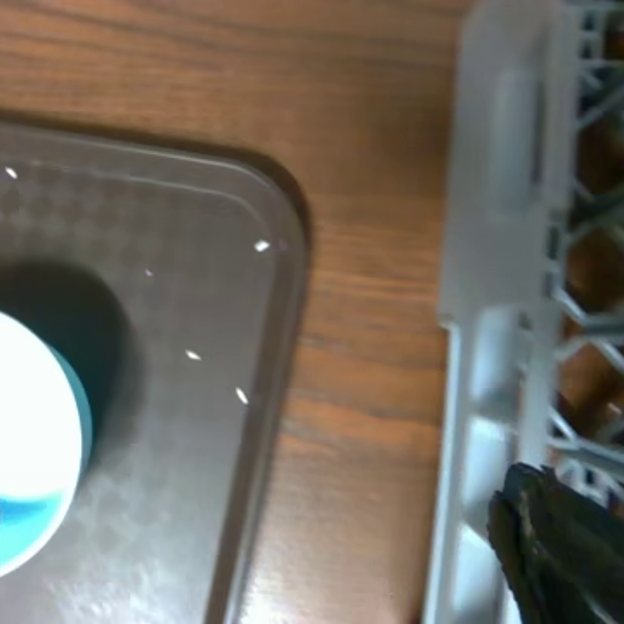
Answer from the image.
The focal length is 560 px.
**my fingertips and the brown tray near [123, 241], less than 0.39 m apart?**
yes

